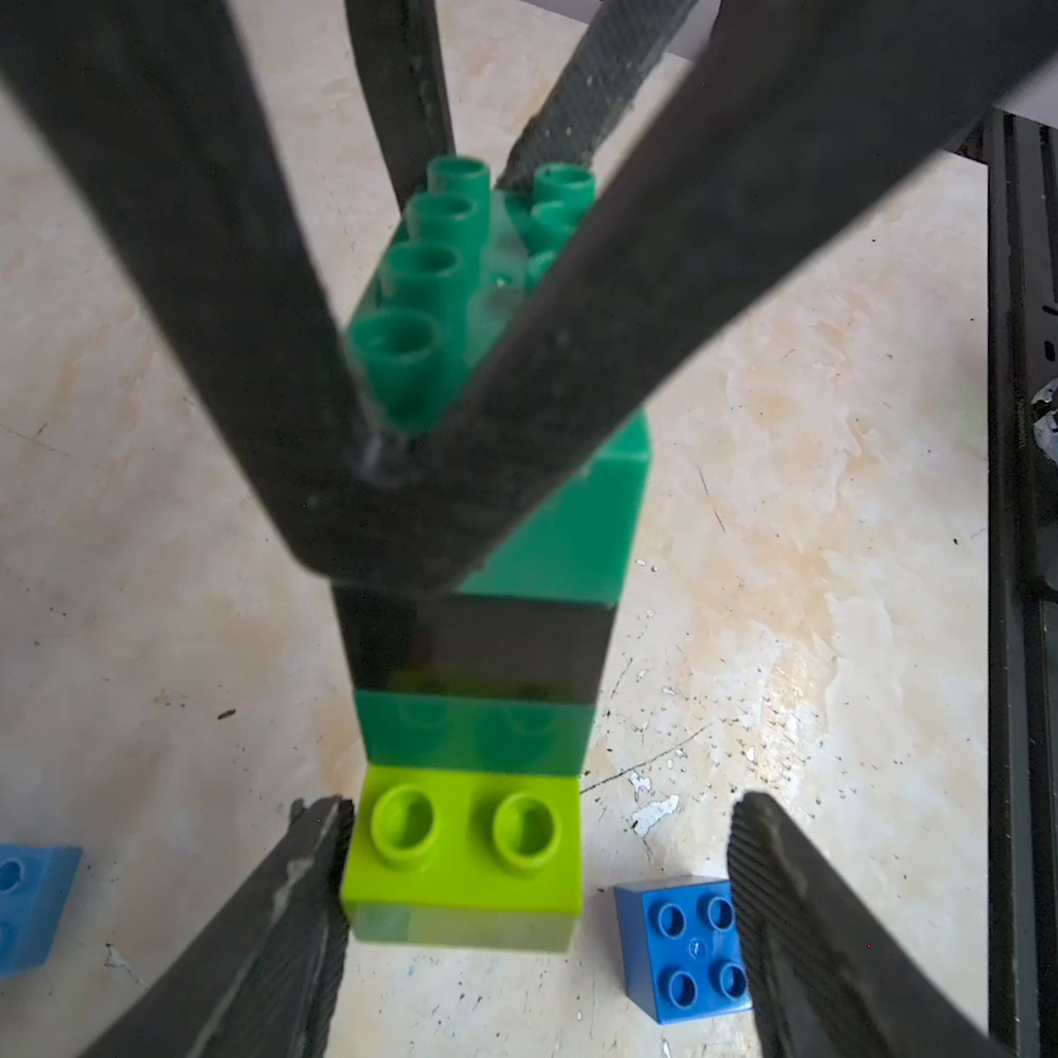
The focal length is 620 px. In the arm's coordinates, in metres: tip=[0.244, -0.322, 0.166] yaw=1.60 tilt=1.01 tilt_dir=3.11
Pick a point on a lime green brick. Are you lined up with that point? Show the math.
Lime green brick: at (455, 871)
Spot straight below the gripper: (534, 833)
Offset right in the image ≈ -0.011 m
Offset up in the image ≈ -0.005 m
Image right, in the arm's axes = (cos(yaw), sin(yaw)) = (cos(1.60), sin(1.60)) = (-0.029, 1.000)
Image up, in the arm's axes = (-sin(yaw), cos(yaw)) = (-1.000, -0.029)
Move = offset right · image right + offset up · image up = -0.011 · (-0.029, 1.000) + (-0.005) · (-1.000, -0.029) = (0.005, -0.011) m
Goal = tip + move = (0.244, -0.322) + (0.005, -0.011) = (0.249, -0.333) m
Length of the move = √(0.005² + (-0.011)²) = 0.012 m
Lined up (within 0.02 m)? 0.012 < 0.02, so yes
